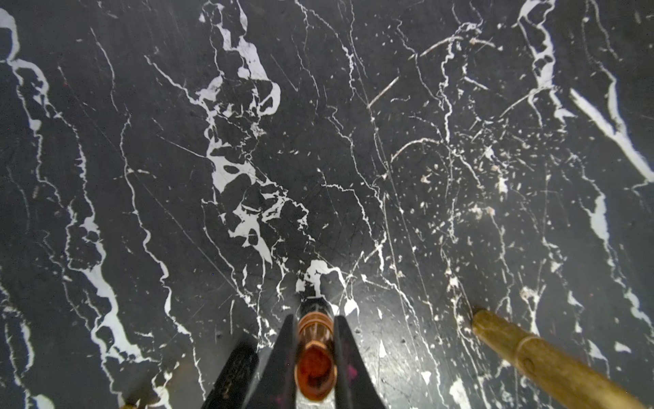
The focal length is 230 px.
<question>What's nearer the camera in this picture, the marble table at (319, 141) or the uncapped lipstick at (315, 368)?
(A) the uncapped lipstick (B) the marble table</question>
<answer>A</answer>
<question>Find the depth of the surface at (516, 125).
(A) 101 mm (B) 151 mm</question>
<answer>B</answer>
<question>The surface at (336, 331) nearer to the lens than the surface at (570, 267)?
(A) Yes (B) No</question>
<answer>A</answer>
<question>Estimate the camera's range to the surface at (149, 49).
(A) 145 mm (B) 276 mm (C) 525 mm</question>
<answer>A</answer>
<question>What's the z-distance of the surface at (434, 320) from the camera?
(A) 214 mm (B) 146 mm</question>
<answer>B</answer>
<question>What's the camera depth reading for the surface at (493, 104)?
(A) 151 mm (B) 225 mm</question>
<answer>A</answer>
